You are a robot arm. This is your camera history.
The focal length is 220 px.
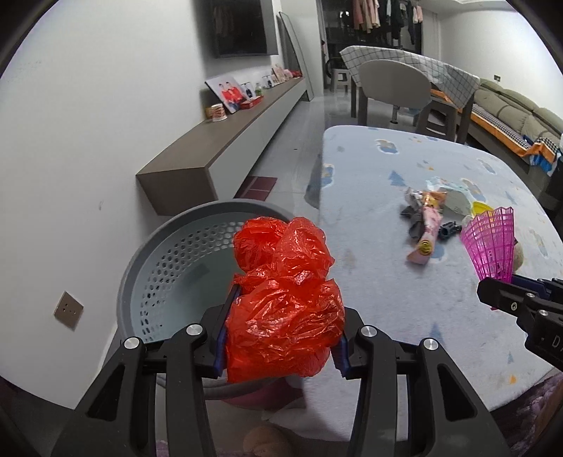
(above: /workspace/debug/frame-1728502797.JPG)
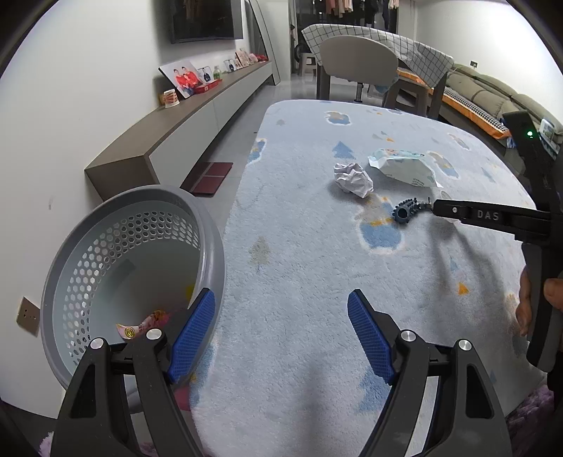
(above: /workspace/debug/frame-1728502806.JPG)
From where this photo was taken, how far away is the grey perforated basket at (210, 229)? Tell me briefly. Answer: It's roughly 18.5 cm from the lens.
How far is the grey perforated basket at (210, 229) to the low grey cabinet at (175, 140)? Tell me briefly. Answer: That's roughly 59.4 cm.
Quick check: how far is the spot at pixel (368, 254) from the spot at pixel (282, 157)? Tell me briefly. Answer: approx 18.3 cm
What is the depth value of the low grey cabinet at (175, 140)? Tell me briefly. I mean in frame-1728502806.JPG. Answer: It's roughly 60.2 cm from the lens.
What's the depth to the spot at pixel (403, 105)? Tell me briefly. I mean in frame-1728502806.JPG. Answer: The camera is 130.1 cm from the spot at pixel (403, 105).
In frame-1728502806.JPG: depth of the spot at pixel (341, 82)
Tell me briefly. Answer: The camera is 285.2 cm from the spot at pixel (341, 82).
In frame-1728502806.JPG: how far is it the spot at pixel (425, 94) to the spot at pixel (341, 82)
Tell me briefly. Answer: That's roughly 244.5 cm.
